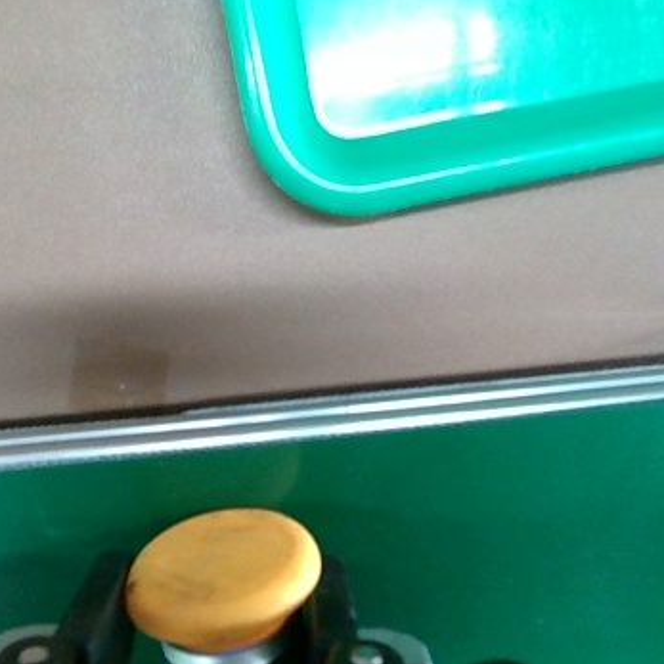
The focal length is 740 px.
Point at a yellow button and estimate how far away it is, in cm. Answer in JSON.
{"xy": [222, 576], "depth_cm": 13.9}
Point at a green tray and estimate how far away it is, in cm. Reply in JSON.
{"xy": [435, 50], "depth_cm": 21.7}
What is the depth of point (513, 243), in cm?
22.8
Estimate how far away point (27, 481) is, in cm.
16.3
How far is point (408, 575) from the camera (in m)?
0.170
